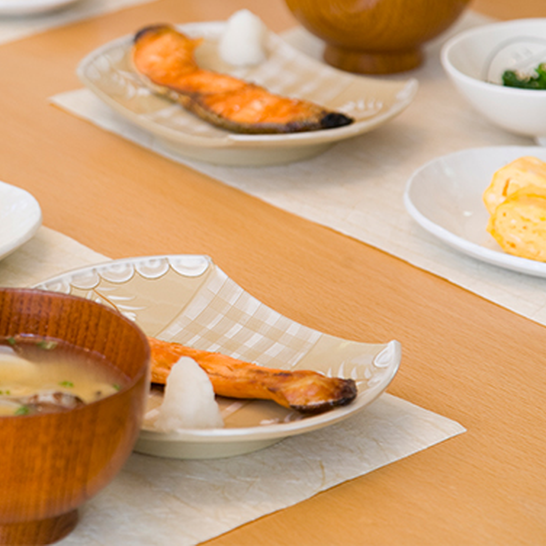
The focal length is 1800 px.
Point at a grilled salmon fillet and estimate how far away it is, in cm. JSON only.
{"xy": [219, 89], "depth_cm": 99.2}
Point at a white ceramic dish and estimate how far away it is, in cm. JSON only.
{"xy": [234, 337], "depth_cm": 79.5}
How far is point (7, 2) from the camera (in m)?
1.163
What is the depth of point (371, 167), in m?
0.982
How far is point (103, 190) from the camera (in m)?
0.954
